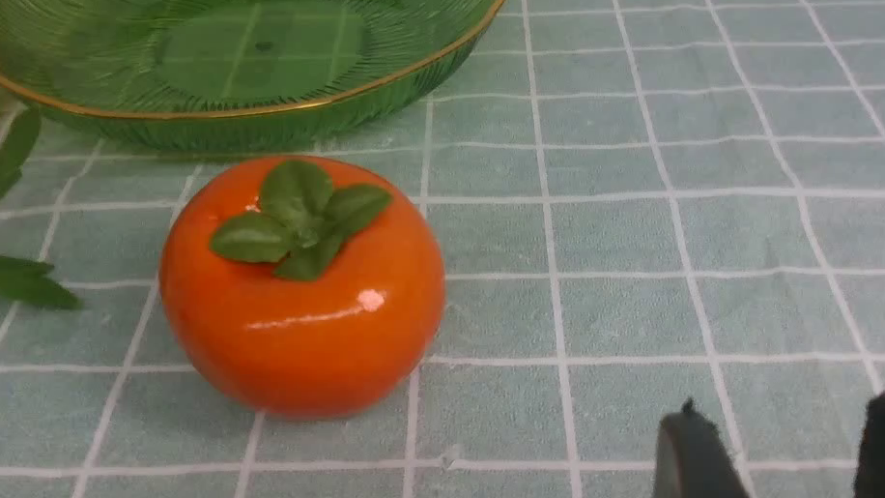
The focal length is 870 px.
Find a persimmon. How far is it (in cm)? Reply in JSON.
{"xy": [302, 282], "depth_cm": 24.2}
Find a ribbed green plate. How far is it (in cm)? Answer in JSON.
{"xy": [213, 26], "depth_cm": 46.9}
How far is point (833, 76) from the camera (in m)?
0.404
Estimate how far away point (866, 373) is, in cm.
27.9
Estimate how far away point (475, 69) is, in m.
0.426
